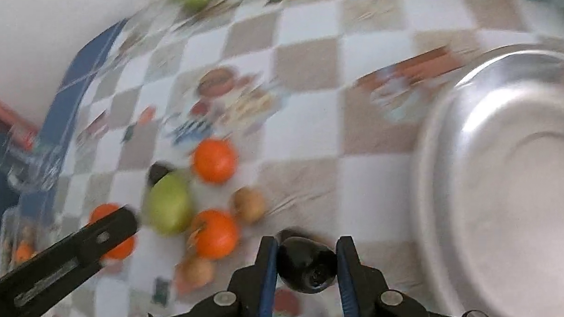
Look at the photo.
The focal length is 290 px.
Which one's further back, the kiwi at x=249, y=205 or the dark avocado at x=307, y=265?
The kiwi is the farther one.
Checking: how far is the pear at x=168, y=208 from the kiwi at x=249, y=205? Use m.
Around 0.069 m, point to point.
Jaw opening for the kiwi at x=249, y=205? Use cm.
Best guess: 2.5 cm.
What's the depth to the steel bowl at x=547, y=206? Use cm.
The camera is 14.8 cm from the steel bowl at x=547, y=206.
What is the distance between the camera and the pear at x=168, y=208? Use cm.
Close to 20.7 cm.
